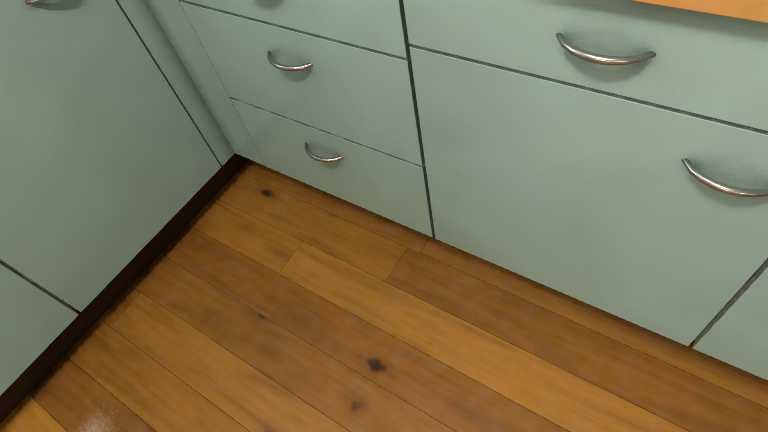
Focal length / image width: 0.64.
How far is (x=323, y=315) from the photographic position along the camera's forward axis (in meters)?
1.344

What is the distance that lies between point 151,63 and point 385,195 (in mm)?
652

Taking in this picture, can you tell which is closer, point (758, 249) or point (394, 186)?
point (758, 249)

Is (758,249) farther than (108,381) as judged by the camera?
No

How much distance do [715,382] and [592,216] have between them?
571 mm

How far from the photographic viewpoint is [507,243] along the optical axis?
3.546 feet

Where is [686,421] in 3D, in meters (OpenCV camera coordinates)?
(0.647, 0.440, 1.062)

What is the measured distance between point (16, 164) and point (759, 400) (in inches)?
64.85

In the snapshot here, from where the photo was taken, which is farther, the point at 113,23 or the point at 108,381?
the point at 108,381

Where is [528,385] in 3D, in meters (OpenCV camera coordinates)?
(0.336, 0.395, 1.155)

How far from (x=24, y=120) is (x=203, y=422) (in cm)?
79.1

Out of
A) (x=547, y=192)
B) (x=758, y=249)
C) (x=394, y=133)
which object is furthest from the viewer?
(x=394, y=133)

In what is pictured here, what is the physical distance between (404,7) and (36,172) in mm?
875

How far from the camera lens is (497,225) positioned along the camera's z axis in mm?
1048

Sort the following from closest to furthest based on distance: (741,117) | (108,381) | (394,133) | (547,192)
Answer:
(741,117) → (547,192) → (394,133) → (108,381)

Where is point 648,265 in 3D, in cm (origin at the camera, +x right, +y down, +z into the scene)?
(47.0, 8.8, 88.1)

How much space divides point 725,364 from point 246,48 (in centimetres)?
126.7

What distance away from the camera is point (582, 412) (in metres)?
1.104

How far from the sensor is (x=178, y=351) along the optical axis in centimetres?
134.9

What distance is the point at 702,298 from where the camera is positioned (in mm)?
869

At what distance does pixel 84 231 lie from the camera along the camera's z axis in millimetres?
1215

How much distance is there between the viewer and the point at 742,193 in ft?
2.061

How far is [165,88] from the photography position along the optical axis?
4.139 feet
